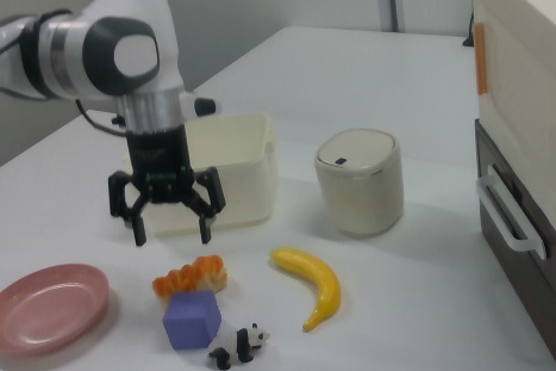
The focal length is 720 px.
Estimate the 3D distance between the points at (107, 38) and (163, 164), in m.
0.190
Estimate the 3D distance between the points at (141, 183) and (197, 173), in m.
0.077
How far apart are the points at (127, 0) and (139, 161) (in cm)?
20.3
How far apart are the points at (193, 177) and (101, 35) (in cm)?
23.6
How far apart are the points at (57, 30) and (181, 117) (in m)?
0.185
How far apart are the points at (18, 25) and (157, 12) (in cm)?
15.6
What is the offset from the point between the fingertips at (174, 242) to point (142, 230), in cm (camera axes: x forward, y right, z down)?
0.0, -4.5, -1.7
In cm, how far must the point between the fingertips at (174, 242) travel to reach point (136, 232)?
5.3
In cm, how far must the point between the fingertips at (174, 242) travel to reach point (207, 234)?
5.3
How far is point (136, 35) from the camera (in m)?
0.825
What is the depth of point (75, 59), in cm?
79.0
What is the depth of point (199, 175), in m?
0.964
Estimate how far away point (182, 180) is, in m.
0.961
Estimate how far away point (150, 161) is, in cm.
92.7
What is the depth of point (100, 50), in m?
0.792
